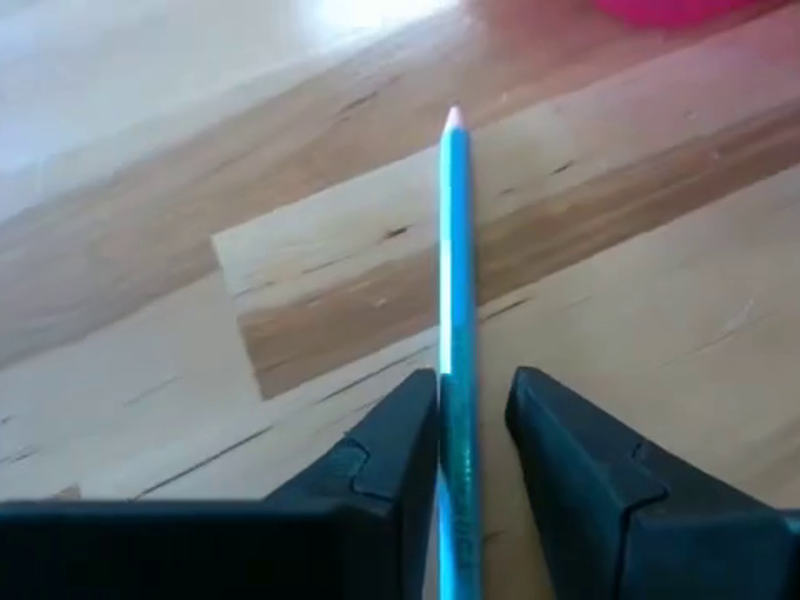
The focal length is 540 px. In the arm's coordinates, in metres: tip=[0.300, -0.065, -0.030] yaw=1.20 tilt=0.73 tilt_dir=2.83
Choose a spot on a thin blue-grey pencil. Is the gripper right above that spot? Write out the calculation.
Thin blue-grey pencil: at (454, 300)
Where the gripper would land: (487, 398)
Offset right in the image ≈ -0.006 m
Offset up in the image ≈ 0.012 m
Image right, in the arm's axes = (cos(yaw), sin(yaw)) = (cos(1.20), sin(1.20)) = (0.362, 0.932)
Image up, in the arm's axes = (-sin(yaw), cos(yaw)) = (-0.932, 0.362)
Move = offset right · image right + offset up · image up = -0.006 · (0.362, 0.932) + 0.012 · (-0.932, 0.362) = (-0.013, -0.001) m
Target = tip + move = (0.300, -0.065) + (-0.013, -0.001) = (0.287, -0.066) m
Length of the move = √((-0.013)² + (-0.001)²) = 0.013 m
Lined up (within 0.02 m)? 0.013 < 0.02, so yes
